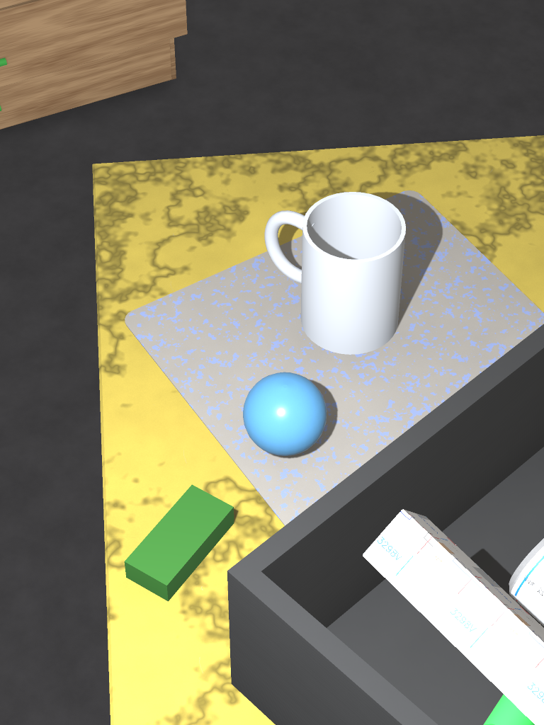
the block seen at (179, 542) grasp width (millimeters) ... 38
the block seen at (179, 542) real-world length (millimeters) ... 77
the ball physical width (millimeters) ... 55
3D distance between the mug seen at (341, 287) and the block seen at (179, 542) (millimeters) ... 216
